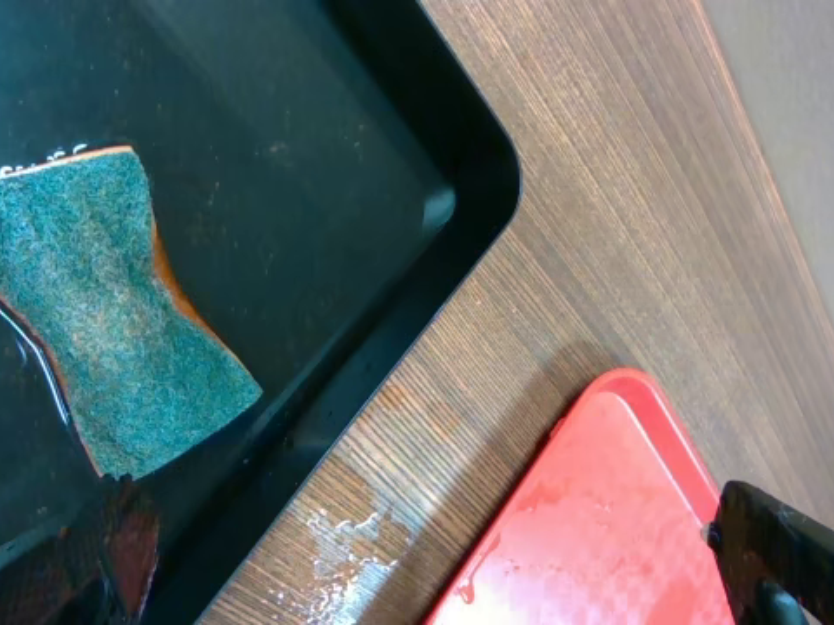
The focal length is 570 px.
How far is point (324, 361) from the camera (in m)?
0.220
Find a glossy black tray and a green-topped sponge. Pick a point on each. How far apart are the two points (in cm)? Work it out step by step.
Glossy black tray: pixel (299, 111), depth ~ 21.6 cm
Green-topped sponge: pixel (44, 228), depth ~ 14.6 cm
Gap in the image plane ~ 7.5 cm
Depth gap = 21.6 - 14.6 = 7.0 cm
Straight-line distance = sqrt(gap in the image plane**2 + depth gap**2) = sqrt(7.5**2 + 7.0**2) = 10.3 cm
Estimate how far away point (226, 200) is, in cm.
20.1
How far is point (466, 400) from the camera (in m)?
0.270
